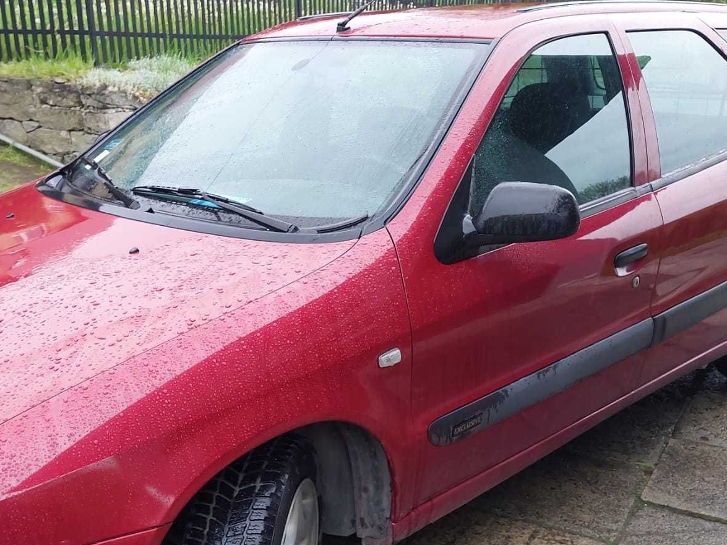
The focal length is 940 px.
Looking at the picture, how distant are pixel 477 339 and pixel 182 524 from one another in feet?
3.23

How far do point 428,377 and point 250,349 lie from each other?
2.01 feet

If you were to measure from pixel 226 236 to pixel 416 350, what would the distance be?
0.60 meters

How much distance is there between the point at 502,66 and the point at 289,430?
137 cm

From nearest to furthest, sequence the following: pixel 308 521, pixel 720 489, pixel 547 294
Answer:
pixel 308 521 → pixel 547 294 → pixel 720 489

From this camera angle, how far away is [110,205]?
2895mm

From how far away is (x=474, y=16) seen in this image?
3.26 meters

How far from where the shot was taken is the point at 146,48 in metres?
9.21

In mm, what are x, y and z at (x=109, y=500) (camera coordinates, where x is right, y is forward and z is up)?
(-510, 1857, -458)

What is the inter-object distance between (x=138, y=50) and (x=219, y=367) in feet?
25.2

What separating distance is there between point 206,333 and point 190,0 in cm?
791

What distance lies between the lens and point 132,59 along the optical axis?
29.8 feet

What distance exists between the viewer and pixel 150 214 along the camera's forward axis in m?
2.77

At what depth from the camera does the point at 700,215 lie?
351 cm

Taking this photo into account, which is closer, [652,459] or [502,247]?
[502,247]

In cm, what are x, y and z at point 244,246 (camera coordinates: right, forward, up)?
(-32, 251, 7)

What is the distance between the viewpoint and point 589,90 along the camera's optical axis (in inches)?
129

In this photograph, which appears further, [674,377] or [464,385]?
[674,377]

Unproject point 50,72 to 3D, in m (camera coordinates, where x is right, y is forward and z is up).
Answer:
(-2.84, 8.65, 1.80)

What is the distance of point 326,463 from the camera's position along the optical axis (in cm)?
260

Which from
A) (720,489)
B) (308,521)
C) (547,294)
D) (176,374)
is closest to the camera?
(176,374)

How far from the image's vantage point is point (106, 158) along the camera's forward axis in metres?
3.29
